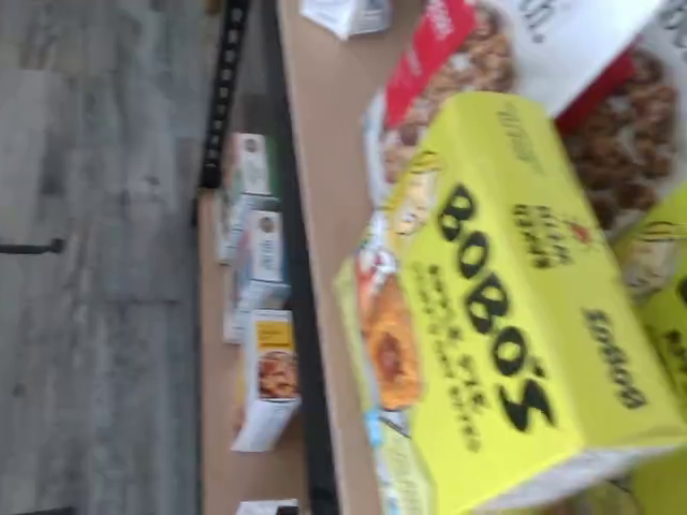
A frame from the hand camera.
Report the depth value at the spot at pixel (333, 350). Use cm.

From where the picture was taken, the spot at pixel (333, 350) is about 36.3 centimeters away.

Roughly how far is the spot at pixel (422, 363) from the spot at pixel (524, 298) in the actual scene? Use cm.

The vector from the spot at pixel (422, 363) to the spot at pixel (524, 298) has a length of 7.3 centimeters.

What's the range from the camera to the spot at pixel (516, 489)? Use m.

The spot at pixel (516, 489) appears at a camera distance of 0.231 meters.

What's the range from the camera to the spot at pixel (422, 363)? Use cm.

Along the camera's viewing axis, the spot at pixel (422, 363) is 28.2 centimeters out.

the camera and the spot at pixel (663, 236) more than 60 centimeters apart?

No.

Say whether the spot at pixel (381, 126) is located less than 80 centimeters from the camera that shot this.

Yes.

